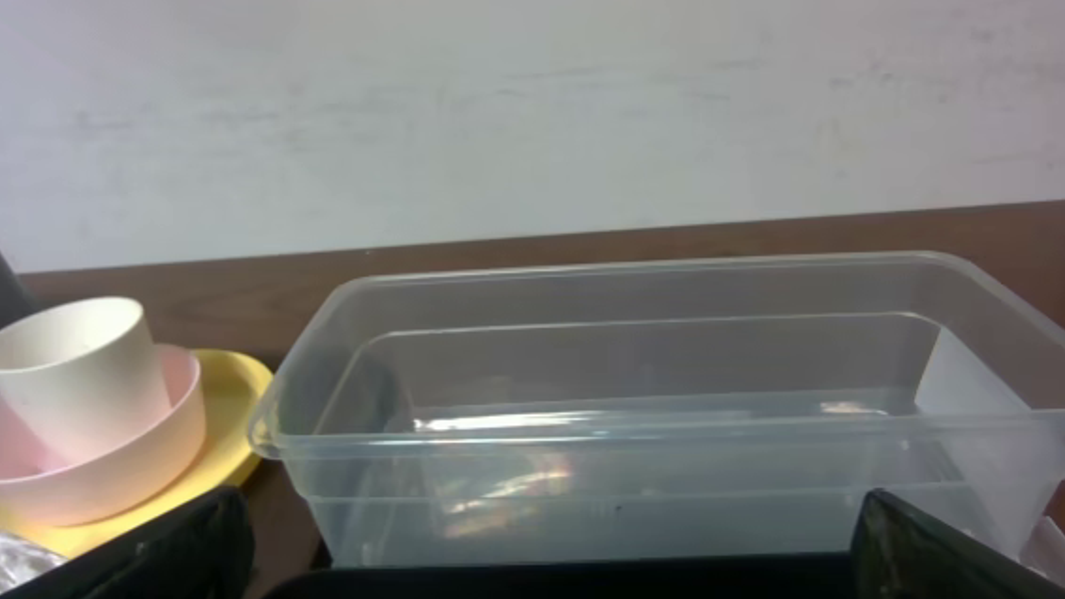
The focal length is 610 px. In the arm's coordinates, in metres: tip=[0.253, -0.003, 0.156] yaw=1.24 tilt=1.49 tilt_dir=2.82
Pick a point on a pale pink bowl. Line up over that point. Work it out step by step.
Pale pink bowl: pixel (63, 494)
Spot straight below the gripper: below the image
Offset right in the image ≈ -0.247 m
Offset up in the image ≈ 0.147 m
Image right, in the arm's axes = (cos(yaw), sin(yaw)) = (cos(1.24), sin(1.24)) = (0.325, 0.946)
Image up, in the arm's axes = (-sin(yaw), cos(yaw)) = (-0.946, 0.325)
Move = offset right × image right + offset up × image up = -0.247 × (0.325, 0.946) + 0.147 × (-0.946, 0.325) = (-0.219, -0.186) m
Target = tip + move = (0.253, -0.003) + (-0.219, -0.186) = (0.034, -0.189) m
Distance to move = √((-0.219)² + (-0.186)²) = 0.287 m
Already lined up (within 0.02 m)? 0.287 ≥ 0.02, so no
